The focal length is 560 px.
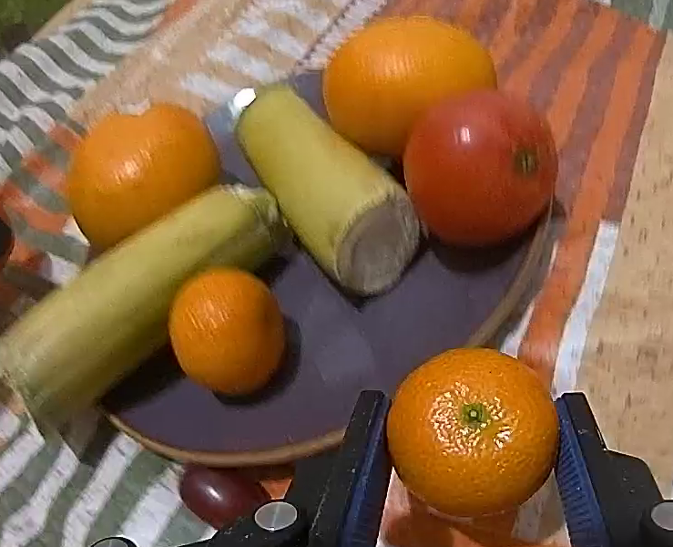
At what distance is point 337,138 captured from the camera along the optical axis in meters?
0.198

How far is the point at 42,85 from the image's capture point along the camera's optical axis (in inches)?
15.27

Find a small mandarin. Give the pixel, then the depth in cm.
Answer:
[474, 431], 9.8 cm

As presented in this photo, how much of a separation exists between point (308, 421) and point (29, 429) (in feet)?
0.416

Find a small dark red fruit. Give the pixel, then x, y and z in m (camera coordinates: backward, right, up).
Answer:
(219, 495), at (-0.147, -0.035, -0.061)

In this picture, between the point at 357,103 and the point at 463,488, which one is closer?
the point at 463,488

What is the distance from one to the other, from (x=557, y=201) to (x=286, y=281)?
0.101m

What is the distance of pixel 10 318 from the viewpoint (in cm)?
25.0

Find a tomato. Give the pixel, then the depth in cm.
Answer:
[481, 167], 14.9 cm

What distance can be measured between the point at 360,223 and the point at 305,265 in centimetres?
4.4

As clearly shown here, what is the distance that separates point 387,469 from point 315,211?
0.092 meters

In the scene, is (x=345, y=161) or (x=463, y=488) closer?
(x=463, y=488)

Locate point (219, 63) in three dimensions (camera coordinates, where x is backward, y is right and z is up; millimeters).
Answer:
(-296, -69, 115)

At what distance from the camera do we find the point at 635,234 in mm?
166

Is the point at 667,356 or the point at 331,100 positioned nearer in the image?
the point at 667,356

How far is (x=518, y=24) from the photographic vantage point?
27.4 cm

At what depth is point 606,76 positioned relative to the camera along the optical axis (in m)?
0.222

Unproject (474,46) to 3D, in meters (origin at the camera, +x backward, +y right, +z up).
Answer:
(-0.186, 0.046, 0.082)

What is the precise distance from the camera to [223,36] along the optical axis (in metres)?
0.353

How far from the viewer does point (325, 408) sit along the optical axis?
0.156 meters
